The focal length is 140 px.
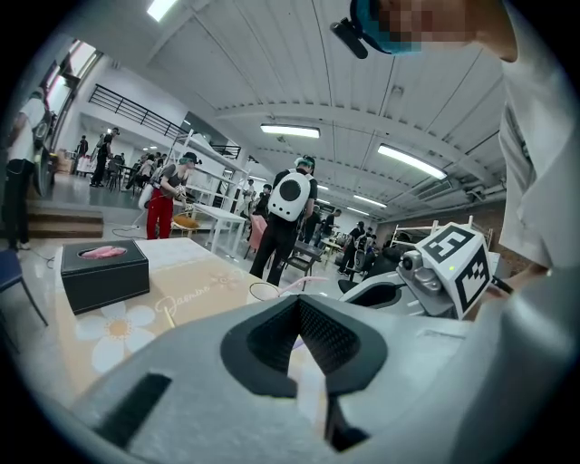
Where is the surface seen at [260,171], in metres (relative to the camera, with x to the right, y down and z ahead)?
(-1.151, -2.026, 4.448)

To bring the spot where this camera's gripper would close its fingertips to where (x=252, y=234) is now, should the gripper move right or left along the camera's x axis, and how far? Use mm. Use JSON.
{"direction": "left", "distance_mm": 756}

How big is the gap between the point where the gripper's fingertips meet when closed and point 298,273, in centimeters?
268.9

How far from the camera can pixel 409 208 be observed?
4.100 m

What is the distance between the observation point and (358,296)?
166 mm

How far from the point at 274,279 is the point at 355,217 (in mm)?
4157

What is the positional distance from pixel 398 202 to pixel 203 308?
5.494 meters

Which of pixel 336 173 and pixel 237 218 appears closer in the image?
pixel 237 218

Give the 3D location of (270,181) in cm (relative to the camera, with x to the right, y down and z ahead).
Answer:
(-78.3, -163.1, 440.7)

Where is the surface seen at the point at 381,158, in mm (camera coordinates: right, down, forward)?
(1842, -1528, 2415)

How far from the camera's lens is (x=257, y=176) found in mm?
4472

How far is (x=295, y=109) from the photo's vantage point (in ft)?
5.804

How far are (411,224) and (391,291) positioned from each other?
554.2 centimetres

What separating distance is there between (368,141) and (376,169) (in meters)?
1.041

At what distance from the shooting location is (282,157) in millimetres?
3997

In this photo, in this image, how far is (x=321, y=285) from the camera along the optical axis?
8.143 feet

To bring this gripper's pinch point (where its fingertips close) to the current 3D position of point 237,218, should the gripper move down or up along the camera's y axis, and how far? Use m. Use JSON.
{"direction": "up", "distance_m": 0.239}

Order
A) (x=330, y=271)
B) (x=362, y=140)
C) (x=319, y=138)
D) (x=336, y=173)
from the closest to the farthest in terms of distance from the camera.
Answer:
(x=362, y=140)
(x=319, y=138)
(x=330, y=271)
(x=336, y=173)

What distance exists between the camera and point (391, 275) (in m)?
0.167

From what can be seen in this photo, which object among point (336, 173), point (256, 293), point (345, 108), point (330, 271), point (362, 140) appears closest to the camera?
point (256, 293)

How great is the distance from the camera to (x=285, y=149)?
3.597 m

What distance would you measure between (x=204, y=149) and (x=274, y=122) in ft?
5.080

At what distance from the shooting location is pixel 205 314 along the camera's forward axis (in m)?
0.274

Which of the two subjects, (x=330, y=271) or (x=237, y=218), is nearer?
(x=237, y=218)

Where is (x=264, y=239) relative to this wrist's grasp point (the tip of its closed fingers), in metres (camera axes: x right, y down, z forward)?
(-0.313, 0.044, 1.272)

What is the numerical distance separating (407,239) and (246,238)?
4.839 meters

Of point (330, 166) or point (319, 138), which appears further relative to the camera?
point (330, 166)
